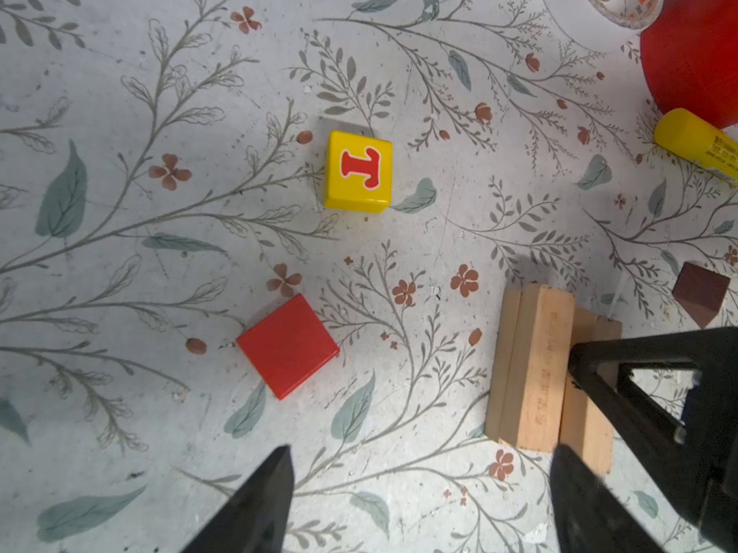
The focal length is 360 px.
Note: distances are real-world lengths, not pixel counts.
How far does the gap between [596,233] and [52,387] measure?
28.0 cm

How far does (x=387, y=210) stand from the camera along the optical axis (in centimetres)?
18.7

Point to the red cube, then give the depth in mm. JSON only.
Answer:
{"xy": [289, 344], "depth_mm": 158}

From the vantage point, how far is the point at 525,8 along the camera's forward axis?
0.705 feet

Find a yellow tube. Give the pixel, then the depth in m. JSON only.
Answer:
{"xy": [697, 145], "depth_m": 0.220}

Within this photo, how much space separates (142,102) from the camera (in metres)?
0.164

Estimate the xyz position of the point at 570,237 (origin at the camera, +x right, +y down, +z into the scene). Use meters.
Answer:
(0.128, -0.023, 0.214)

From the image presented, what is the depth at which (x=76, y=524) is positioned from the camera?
0.153m

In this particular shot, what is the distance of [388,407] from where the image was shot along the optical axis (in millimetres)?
181

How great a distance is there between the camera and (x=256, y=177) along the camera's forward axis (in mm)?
173

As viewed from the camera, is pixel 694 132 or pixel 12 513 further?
pixel 694 132

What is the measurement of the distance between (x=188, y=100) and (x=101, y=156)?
0.040 m

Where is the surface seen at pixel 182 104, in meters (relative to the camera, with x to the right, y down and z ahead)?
(-0.079, -0.070, 0.168)

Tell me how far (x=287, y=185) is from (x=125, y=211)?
6.3 centimetres

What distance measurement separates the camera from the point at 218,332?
16.7 centimetres

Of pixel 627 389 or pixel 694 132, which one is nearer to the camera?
pixel 627 389

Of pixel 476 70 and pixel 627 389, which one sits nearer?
pixel 627 389

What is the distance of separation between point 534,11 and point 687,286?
208 millimetres

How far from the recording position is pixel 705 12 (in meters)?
0.197
